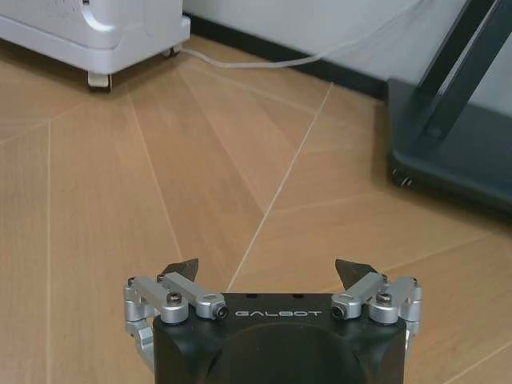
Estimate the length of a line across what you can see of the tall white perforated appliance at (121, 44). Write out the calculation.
Actual span: about 31.9 cm
Opposite edges: (18, 44), (178, 44)
Span in the image = 178 - 18 = 160 px
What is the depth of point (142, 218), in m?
0.424
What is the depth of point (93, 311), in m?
0.322
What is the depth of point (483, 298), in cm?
44.6
